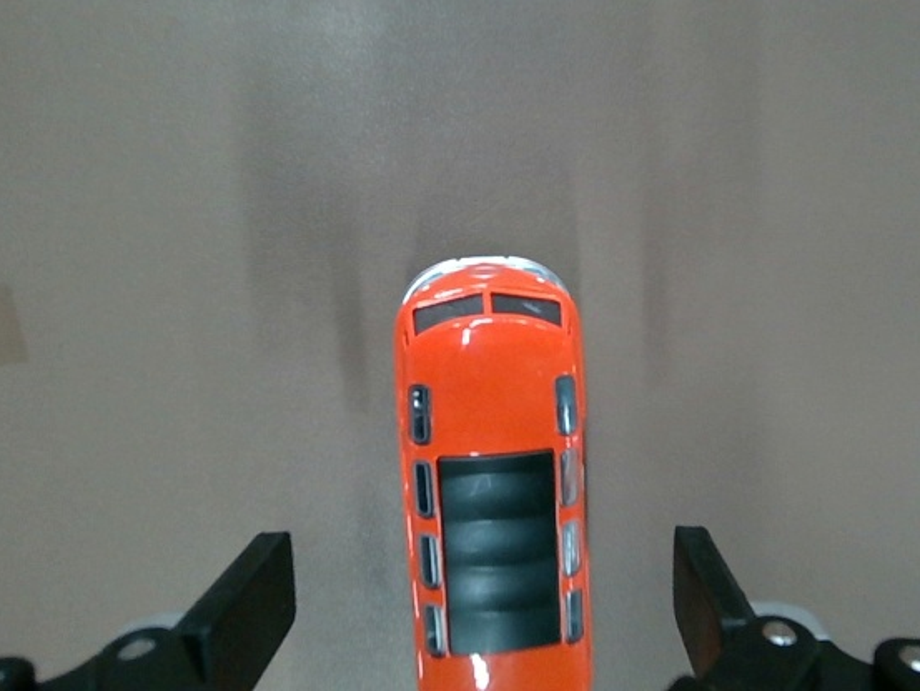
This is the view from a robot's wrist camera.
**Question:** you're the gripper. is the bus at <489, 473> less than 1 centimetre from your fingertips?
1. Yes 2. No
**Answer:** 2.

